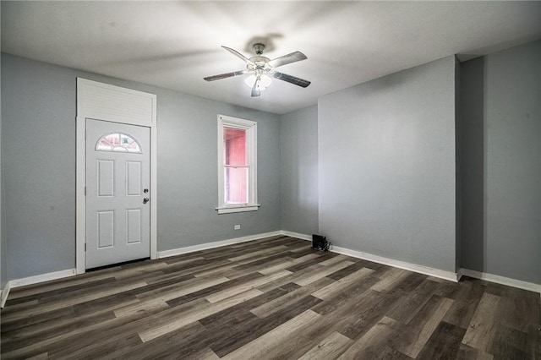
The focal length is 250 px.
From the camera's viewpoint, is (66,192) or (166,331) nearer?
(166,331)

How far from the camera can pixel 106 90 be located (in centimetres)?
355

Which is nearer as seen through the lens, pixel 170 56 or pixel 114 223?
pixel 170 56

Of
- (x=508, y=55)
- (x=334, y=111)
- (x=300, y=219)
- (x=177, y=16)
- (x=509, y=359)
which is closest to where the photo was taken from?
(x=509, y=359)

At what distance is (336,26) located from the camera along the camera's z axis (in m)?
2.43

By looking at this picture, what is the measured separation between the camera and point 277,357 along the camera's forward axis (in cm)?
174

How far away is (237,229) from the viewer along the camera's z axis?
499 centimetres

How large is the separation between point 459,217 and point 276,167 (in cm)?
353

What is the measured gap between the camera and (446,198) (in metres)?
3.07

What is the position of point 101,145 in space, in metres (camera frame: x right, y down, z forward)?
(-2.44, -0.49, 3.54)

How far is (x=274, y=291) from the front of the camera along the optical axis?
2748 mm

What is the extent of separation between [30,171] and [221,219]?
109 inches

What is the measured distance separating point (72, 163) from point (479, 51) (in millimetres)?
5338

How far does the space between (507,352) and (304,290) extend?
1.67 meters

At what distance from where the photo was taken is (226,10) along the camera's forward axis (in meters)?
2.21

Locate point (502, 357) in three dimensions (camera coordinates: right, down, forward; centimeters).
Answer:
(164, 125, 174)

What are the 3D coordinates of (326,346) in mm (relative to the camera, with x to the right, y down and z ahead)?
(423, 1256, 1849)

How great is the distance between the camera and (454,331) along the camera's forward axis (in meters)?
2.02

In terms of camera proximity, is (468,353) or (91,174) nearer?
(468,353)

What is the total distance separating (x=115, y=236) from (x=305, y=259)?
288 centimetres

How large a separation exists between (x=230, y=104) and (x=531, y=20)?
13.7 feet

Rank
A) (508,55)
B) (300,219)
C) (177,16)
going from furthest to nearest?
(300,219)
(508,55)
(177,16)

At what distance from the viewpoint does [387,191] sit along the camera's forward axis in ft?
11.9
